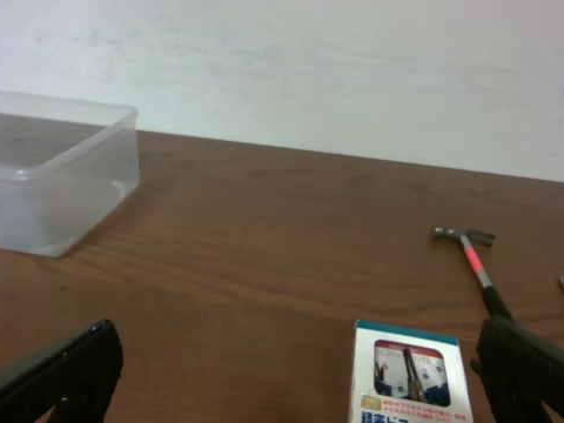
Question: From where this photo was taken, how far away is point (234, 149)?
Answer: 60.4 cm

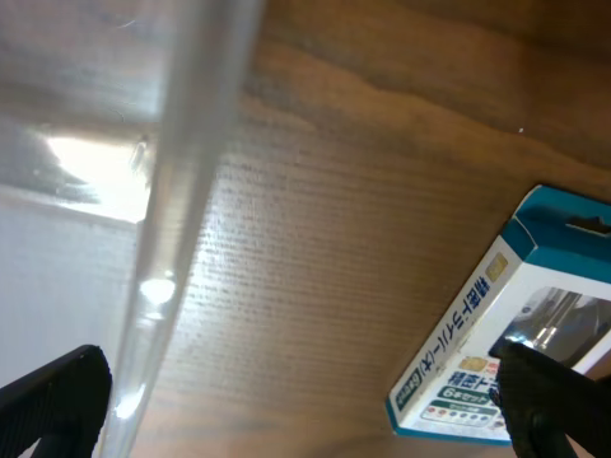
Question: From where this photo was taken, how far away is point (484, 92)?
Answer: 14.7 cm

